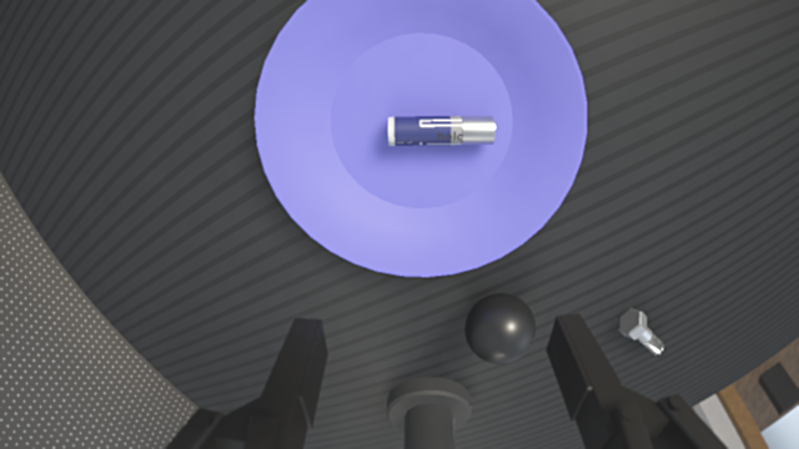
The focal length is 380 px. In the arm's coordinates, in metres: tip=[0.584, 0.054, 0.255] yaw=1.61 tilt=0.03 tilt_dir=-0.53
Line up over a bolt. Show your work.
Bolt: at (637, 328)
Going straight down, the gripper lands at: (426, 163)
Gap right in the picture ≈ 0.199 m
Gap up in the picture ≈ -0.144 m
Picture right, in the arm's axes = (cos(yaw), sin(yaw)) = (cos(1.61), sin(1.61)) = (-0.039, 0.999)
Picture up, in the arm's axes = (-sin(yaw), cos(yaw)) = (-0.999, -0.039)
Move = gap right × picture right + gap up × picture up = 0.199 × (-0.039, 0.999) + (-0.144) × (-0.999, -0.039) = (0.136, 0.204) m
Goal = tip + move = (0.584, 0.054) + (0.136, 0.204) = (0.720, 0.258) m
Distance to move = √(0.136² + 0.204²) = 0.245 m
Lined up already (within 0.02 m)? 0.245 ≥ 0.02, so no
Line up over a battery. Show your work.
Battery: at (441, 130)
Going straight down, the gripper lands at: (426, 163)
Gap right in the picture ≈ 0.008 m
Gap up in the picture ≈ 0.028 m
Picture right, in the arm's axes = (cos(yaw), sin(yaw)) = (cos(1.61), sin(1.61)) = (-0.039, 0.999)
Picture up, in the arm's axes = (-sin(yaw), cos(yaw)) = (-0.999, -0.039)
Move = gap right × picture right + gap up × picture up = 0.008 × (-0.039, 0.999) + 0.028 × (-0.999, -0.039) = (-0.028, 0.007) m
Goal = tip + move = (0.584, 0.054) + (-0.028, 0.007) = (0.556, 0.061) m
Distance to move = √((-0.028)² + 0.007²) = 0.029 m
Lined up already (within 0.02 m)? 0.029 ≥ 0.02, so no
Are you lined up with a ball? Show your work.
Ball: at (499, 328)
Going straight down, the gripper lands at: (426, 163)
Gap right in the picture ≈ 0.054 m
Gap up in the picture ≈ -0.107 m
Picture right, in the arm's axes = (cos(yaw), sin(yaw)) = (cos(1.61), sin(1.61)) = (-0.039, 0.999)
Picture up, in the arm's axes = (-sin(yaw), cos(yaw)) = (-0.999, -0.039)
Move = gap right × picture right + gap up × picture up = 0.054 × (-0.039, 0.999) + (-0.107) × (-0.999, -0.039) = (0.105, 0.058) m
Goal = tip + move = (0.584, 0.054) + (0.105, 0.058) = (0.689, 0.112) m
Distance to move = √(0.105² + 0.058²) = 0.120 m
Lined up (within 0.02 m)? 0.120 ≥ 0.02, so no
